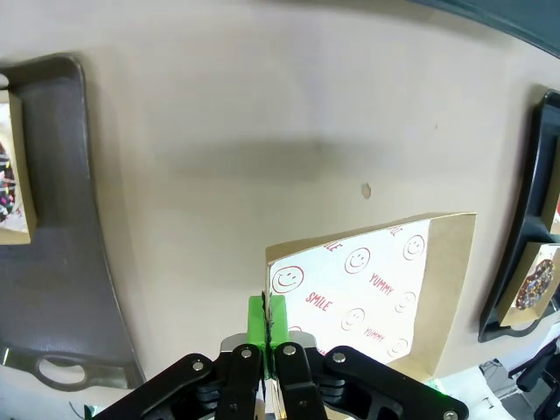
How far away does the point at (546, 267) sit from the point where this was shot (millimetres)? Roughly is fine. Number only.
361

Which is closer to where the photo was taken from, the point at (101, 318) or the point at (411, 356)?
point at (411, 356)

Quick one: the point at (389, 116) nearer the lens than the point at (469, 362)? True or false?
True.

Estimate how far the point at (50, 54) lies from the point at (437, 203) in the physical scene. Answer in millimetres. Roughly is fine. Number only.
435

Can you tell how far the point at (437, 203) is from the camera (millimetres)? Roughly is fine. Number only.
334

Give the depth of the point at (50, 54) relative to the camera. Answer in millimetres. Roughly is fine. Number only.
215

